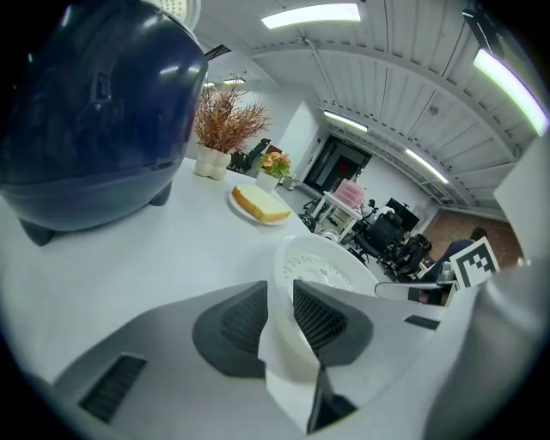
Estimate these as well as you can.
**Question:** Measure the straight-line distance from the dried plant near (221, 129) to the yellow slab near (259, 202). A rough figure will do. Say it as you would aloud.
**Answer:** Two hundred five millimetres.

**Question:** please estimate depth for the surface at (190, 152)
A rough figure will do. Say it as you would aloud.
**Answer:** Two thousand three hundred eighty-two millimetres.

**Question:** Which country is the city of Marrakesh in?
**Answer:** Marrakesh is in Morocco.

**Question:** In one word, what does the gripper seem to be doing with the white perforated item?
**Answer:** Grasping

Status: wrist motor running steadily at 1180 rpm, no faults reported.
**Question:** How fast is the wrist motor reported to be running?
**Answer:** The wrist motor is reported to be running at 1180 rpm.

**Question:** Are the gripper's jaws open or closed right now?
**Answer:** The gripper looks nearly closed, with its jaws pinching the rim of a white item.

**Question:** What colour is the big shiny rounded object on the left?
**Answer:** It is dark blue.

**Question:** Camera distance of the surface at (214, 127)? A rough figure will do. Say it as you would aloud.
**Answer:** Two hundred forty-nine millimetres.

